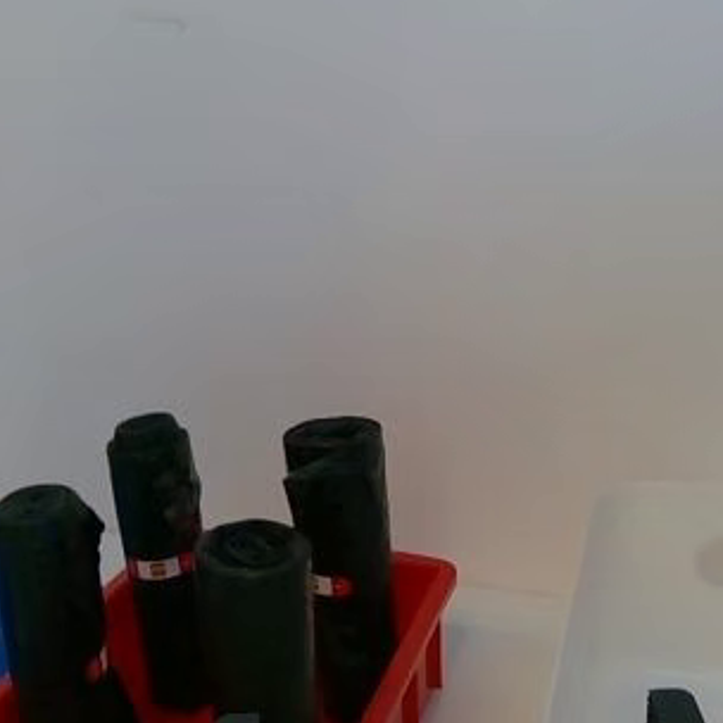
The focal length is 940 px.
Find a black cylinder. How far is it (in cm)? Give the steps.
Position in the image: (250, 562)
Opposite edges: (214, 700), (314, 693)
Size in the image = √((314 − 214)² + (700 − 693)²) = 100 px
Physical size ≈ 3.7 cm
Depth = focal length × physical size / size in the image = 940 × 3.7 / 100 = 34.8 cm
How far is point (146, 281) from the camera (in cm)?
61.4
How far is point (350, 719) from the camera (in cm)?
47.7
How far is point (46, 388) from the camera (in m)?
0.67
